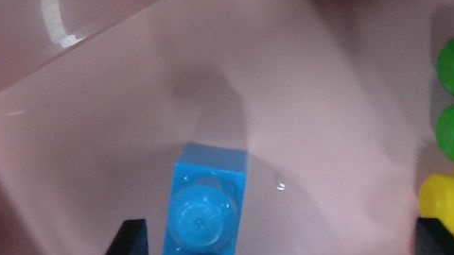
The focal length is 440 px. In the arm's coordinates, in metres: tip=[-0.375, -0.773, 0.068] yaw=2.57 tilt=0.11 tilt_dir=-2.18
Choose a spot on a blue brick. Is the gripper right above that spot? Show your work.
Blue brick: pixel (210, 175)
Going straight down, the gripper lands at: (273, 175)
Error right in the image ≈ -0.030 m
Error up in the image ≈ 0.009 m
Image right, in the arm's axes = (cos(yaw), sin(yaw)) = (cos(2.57), sin(2.57)) = (-0.841, 0.541)
Image up, in the arm's axes = (-sin(yaw), cos(yaw)) = (-0.541, -0.841)
Move = error right × image right + error up × image up = -0.030 × (-0.841, 0.541) + 0.009 × (-0.541, -0.841) = (0.020, -0.024) m
Target = tip + move = (-0.375, -0.773) + (0.020, -0.024) = (-0.355, -0.797) m
Distance to move = √(0.020² + (-0.024)²) = 0.031 m
Lined up (within 0.02 m)? 0.031 ≥ 0.02, so no
